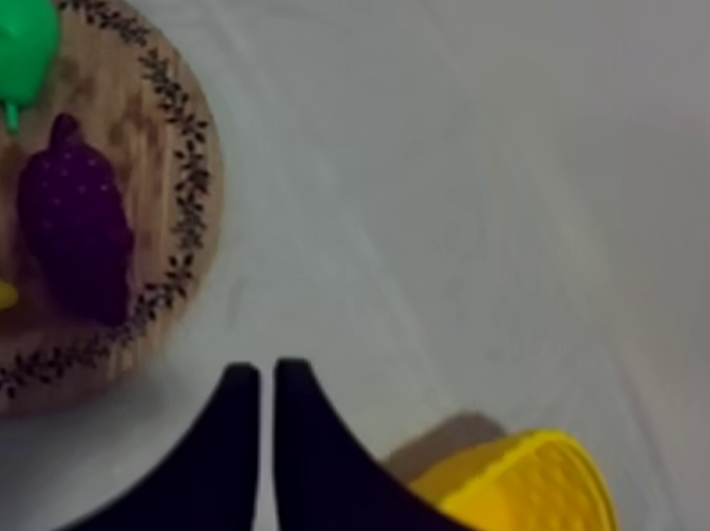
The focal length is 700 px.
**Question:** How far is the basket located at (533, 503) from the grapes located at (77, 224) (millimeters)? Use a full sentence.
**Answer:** Between the basket located at (533, 503) and the grapes located at (77, 224), the distance is 388 millimeters.

